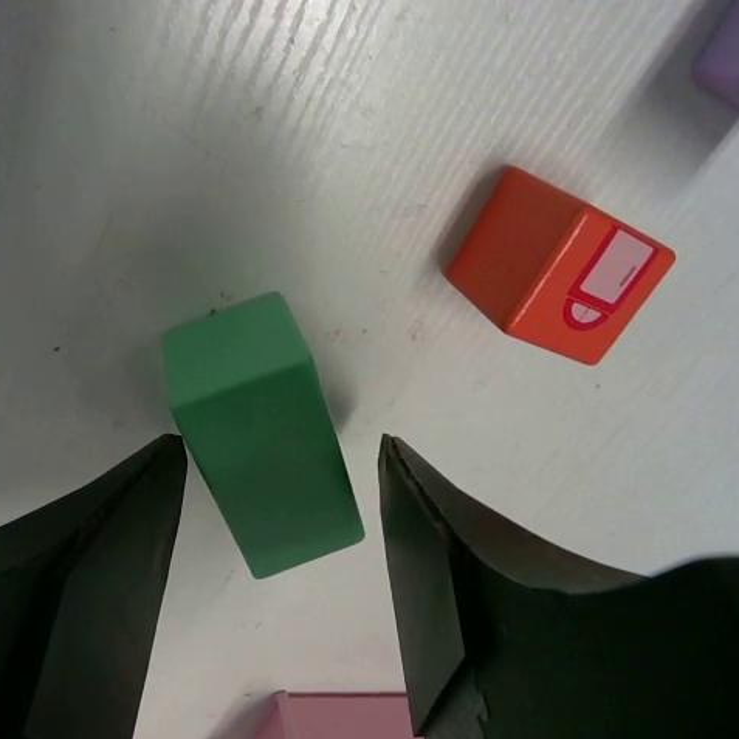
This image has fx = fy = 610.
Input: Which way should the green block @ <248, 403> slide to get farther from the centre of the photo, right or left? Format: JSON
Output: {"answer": "left"}
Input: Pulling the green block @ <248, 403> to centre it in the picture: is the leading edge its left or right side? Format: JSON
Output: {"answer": "right"}
